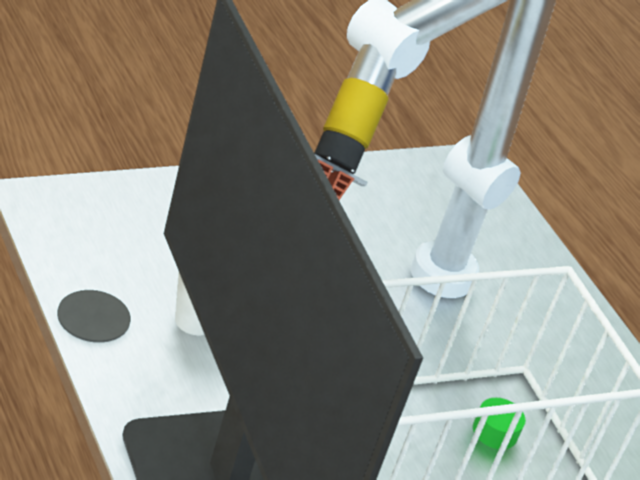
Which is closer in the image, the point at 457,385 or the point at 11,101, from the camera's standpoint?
the point at 457,385

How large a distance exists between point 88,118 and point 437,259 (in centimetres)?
173.5

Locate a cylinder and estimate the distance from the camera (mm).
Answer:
[498, 425], 2007 mm

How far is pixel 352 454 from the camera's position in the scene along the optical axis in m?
1.480

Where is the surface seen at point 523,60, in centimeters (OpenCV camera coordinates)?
(25.3, -22.3, 198.2)

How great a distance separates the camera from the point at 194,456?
187.4 centimetres

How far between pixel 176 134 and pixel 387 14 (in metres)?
1.897

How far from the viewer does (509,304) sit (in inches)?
88.62

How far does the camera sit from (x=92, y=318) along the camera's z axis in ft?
6.630

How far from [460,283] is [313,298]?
69.4 centimetres

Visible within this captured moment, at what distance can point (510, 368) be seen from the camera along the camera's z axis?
6.985 feet

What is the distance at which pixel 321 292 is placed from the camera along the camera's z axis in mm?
1528

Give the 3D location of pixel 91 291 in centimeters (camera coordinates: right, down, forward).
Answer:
(-29.5, 6.7, 205.9)

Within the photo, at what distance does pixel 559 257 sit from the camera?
7.758ft

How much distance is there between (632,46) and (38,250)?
293.3 centimetres

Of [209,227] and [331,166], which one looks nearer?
[209,227]

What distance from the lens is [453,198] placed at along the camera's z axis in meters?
2.161

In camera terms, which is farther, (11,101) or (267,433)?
(11,101)
